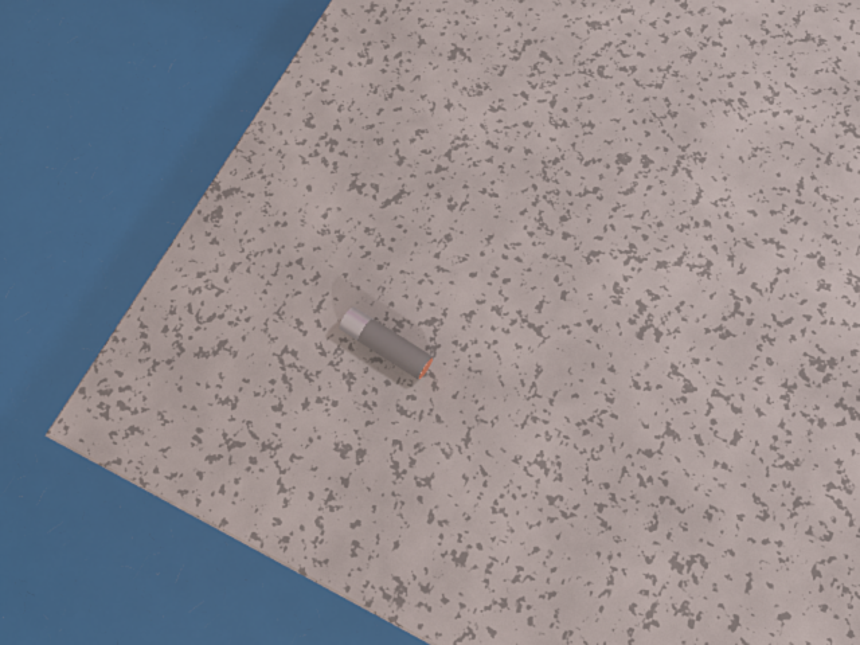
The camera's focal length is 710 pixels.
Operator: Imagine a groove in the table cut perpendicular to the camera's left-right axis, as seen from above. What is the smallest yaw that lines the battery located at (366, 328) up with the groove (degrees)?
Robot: Roughly 52 degrees.
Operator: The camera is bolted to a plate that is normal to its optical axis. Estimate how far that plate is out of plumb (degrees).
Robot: Roughly 71 degrees.
